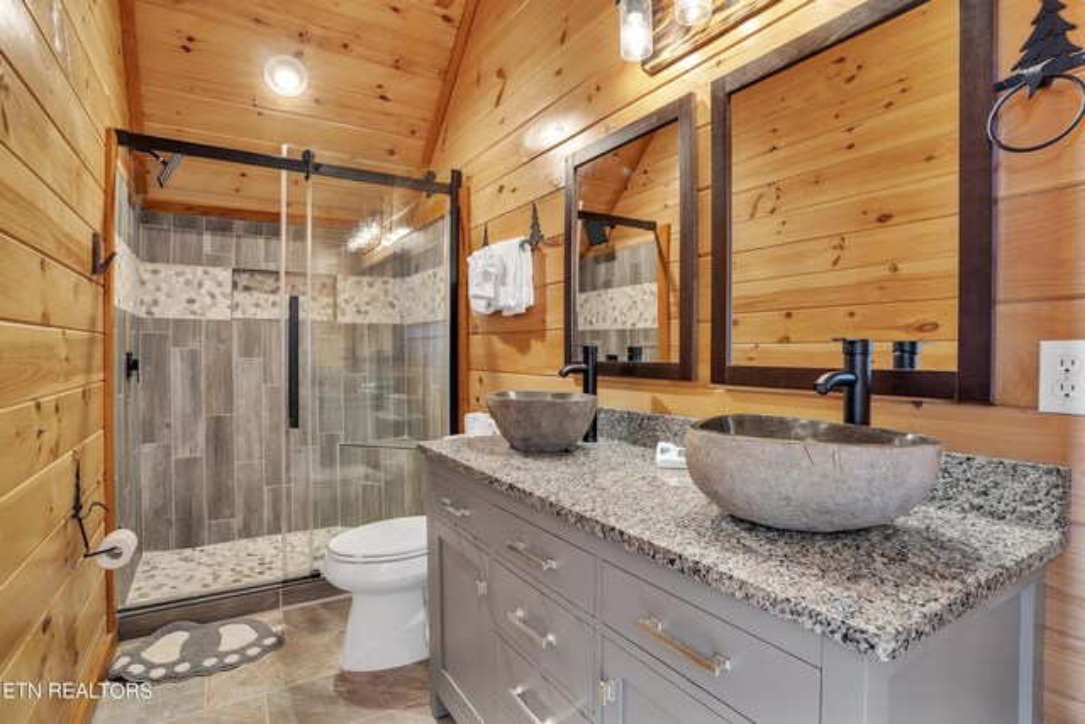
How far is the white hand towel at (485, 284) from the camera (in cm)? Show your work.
Edge pixels: (485, 246), (485, 314)
Actual size ~ 29.2 cm
Size in the image = 314 - 246 = 68 px
Focal length ~ 570 px
Distance from the camera = focal length * actual size / size in the image = 570 * 29.2 / 68 = 244.8 cm
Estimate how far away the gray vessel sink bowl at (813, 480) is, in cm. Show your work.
Edge pixels: (684, 457), (934, 485)
Actual size ~ 35.8 cm
Size in the image = sqrt((934 - 684)**2 + (485 - 457)**2) = 252 px
Distance from the camera = focal length * actual size / size in the image = 570 * 35.8 / 252 = 81.0 cm
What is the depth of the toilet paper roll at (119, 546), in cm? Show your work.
Edge pixels: (129, 529), (105, 569)
Actual size ~ 14.7 cm
Size in the image = sqrt((129 - 105)**2 + (569 - 529)**2) = 47 px
Distance from the camera = focal length * actual size / size in the image = 570 * 14.7 / 47 = 178.3 cm
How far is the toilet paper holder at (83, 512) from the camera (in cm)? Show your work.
Edge pixels: (74, 455), (97, 555)
Actual size ~ 30.9 cm
Size in the image = sqrt((97 - 74)**2 + (555 - 455)**2) = 103 px
Distance from the camera = focal length * actual size / size in the image = 570 * 30.9 / 103 = 171.0 cm
